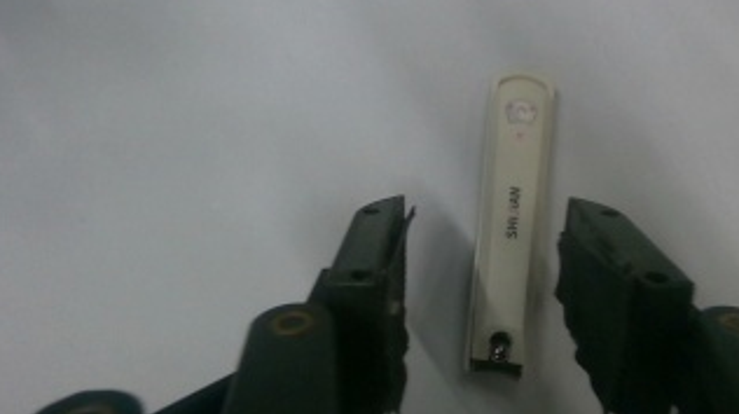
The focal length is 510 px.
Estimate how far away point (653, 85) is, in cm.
13.0
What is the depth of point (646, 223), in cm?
12.3
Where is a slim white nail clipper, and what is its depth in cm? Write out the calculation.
Position in the image: (522, 99)
Endpoints: (496, 371), (524, 75)
Apparent span = √((524 − 496)² + (371 − 75)²) = 297 px
Actual span ≈ 7.3 cm
Depth = focal length × actual span / apparent span = 510 × 7.3 / 297 = 12.5 cm
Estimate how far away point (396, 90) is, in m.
0.132
